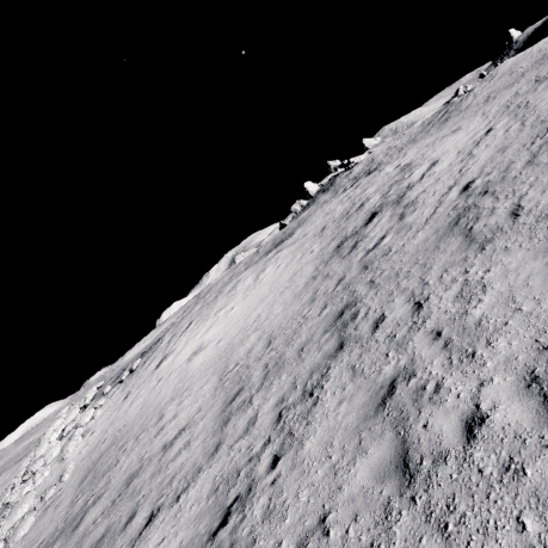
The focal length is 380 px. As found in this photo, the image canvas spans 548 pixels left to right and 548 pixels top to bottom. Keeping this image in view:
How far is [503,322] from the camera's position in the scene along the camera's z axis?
6.19 metres

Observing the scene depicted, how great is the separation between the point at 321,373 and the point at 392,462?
11.9ft

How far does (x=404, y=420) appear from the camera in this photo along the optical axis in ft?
19.7

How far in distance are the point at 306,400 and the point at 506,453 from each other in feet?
15.6

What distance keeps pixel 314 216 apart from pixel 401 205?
12.9 meters

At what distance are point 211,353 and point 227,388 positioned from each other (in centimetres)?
344

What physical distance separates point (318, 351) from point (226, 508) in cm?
425

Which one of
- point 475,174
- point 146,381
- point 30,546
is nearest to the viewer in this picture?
point 475,174

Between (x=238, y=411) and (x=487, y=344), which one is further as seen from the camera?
(x=238, y=411)

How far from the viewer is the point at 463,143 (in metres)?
17.3

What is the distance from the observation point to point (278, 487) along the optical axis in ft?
22.7

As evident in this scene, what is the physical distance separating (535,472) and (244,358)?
33.5ft

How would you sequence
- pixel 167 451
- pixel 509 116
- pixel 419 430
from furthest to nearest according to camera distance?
pixel 509 116 → pixel 167 451 → pixel 419 430

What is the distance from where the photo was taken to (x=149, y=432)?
1366 centimetres

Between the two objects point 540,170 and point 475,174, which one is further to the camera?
point 475,174

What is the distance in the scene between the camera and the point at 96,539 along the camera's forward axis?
1041 centimetres

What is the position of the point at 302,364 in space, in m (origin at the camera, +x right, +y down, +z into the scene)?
(0.79, 2.47, 10.15)

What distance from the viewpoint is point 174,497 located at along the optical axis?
363 inches

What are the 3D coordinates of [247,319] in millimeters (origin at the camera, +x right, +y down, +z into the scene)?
(-1068, 1970, 16193)

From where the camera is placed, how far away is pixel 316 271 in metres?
15.7

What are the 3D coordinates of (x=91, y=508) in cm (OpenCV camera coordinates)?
(-582, 754, 1227)

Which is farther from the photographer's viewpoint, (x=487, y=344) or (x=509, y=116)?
(x=509, y=116)

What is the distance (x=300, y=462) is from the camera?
23.1 feet
